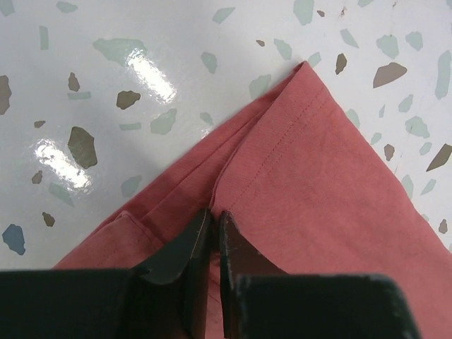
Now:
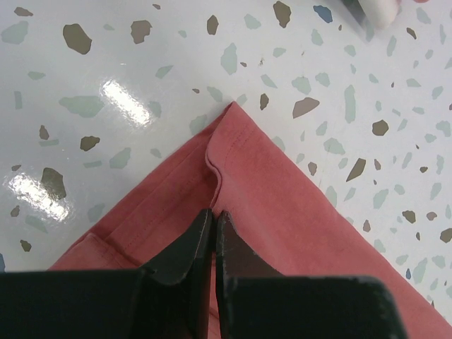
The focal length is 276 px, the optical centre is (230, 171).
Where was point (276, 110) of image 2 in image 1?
[354, 76]
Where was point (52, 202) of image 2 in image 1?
[81, 169]
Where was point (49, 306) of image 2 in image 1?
on the gripper
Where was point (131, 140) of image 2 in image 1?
[177, 99]
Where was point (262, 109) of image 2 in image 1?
[337, 73]
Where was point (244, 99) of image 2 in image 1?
[318, 59]
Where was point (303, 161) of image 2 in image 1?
[379, 142]
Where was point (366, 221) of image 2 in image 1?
[444, 221]
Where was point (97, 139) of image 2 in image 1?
[137, 95]
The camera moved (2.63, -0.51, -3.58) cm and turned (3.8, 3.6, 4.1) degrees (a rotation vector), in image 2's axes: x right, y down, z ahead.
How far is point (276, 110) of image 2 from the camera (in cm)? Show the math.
Same point in image 1: (354, 76)
Lens distortion: small
Without the rotation = (354, 76) rotated by (-3.8, -3.6, -4.1) degrees = (325, 91)
Shift in x = 325 − 276 = 49 px
Pixels from centre = 325 − 230 = 95 px
Depth = (focal length × move right − pixels from centre × move ahead) / shift = (276 × 2.63 − 95 × (-3.58)) / 49 = (725.88 − (-340.1)) / 49 = 1065.98 / 49 = 21.8 cm
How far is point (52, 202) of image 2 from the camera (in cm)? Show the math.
Same point in image 1: (81, 169)
Lens distortion: small
Without the rotation = (81, 169) rotated by (-3.8, -3.6, -4.1) degrees = (58, 199)
Shift in x = 58 − 52 = 6 px, too small to triangulate
Depth by eye ≈ 16.9 cm
